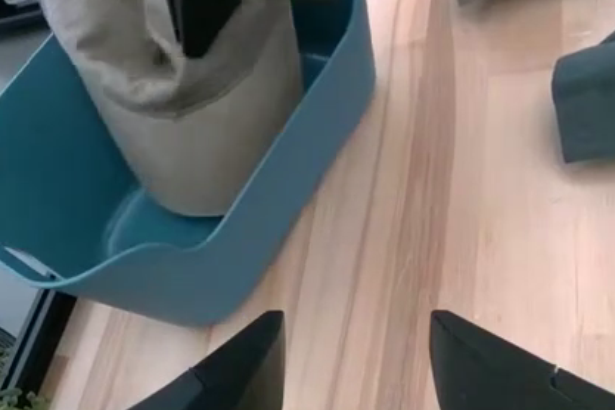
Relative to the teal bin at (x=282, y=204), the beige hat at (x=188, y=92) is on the left in the image.
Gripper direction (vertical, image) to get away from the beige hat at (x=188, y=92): down.
